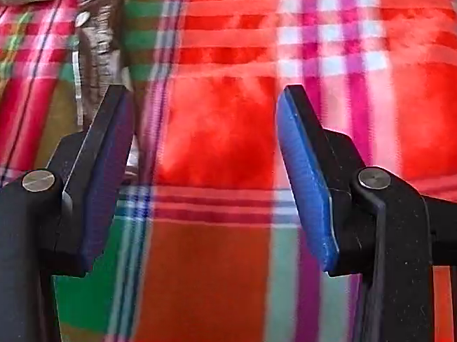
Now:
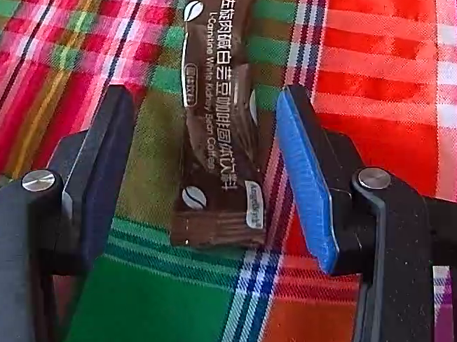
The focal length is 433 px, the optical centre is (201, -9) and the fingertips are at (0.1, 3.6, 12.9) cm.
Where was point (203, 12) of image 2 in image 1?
[89, 18]
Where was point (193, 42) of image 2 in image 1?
[82, 41]
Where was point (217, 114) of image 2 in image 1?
[100, 88]
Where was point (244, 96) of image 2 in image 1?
[117, 72]
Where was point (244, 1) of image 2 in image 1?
[115, 5]
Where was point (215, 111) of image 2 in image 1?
[99, 86]
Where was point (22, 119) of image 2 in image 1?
out of view
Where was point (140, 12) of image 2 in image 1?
[52, 28]
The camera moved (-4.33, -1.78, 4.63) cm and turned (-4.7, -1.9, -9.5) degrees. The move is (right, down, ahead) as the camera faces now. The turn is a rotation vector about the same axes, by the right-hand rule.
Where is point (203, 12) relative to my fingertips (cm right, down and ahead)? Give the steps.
In image 1: (89, 18)
Lens distortion: small
Without the rotation = (89, 18) rotated by (4.7, 1.9, 9.5) degrees = (104, -35)
Shift in x = 104 - 203 = -99 px
Pixels from centre = 104 - 201 = -97 px
Depth = (focal length × move right - pixels from centre × move ahead) / shift = (433 × (-4.33) - (-97) × 4.63) / (-99) = (-1874.89 - (-449.11)) / (-99) = -1425.78 / (-99) = 14.4 cm
Right of the camera = (x - centre x) × depth / focal length = (203 - 201) × 14.4 / 433 = 0.1 cm
Down from the camera = (y - centre y) × depth / focal length = (12 - (-9)) × 14.4 / 433 = 0.7 cm
From the fingertips = (right, down, depth) - fingertips = (0.1, 0.7, 14.4) - (0.1, 3.6, 12.9) = (0.0, -2.9, 1.5) cm
Is that point where the fingertips would close? no
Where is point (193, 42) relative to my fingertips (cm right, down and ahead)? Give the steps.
In image 1: (82, 41)
Lens distortion: small
Without the rotation = (82, 41) rotated by (4.7, 1.9, 9.5) degrees = (94, -14)
Shift in x = 94 - 193 = -99 px
Pixels from centre = 94 - 201 = -107 px
Depth = (focal length × move right - pixels from centre × move ahead) / shift = (433 × (-4.33) - (-107) × 4.63) / (-99) = (-1874.89 - (-495.41)) / (-99) = -1379.48 / (-99) = 13.9 cm
Right of the camera = (x - centre x) × depth / focal length = (193 - 201) × 13.9 / 433 = -0.3 cm
Down from the camera = (y - centre y) × depth / focal length = (42 - (-9)) × 13.9 / 433 = 1.6 cm
From the fingertips = (right, down, depth) - fingertips = (-0.3, 1.6, 13.9) - (0.1, 3.6, 12.9) = (-0.4, -2.0, 1.0) cm
Is that point where the fingertips would close? maybe
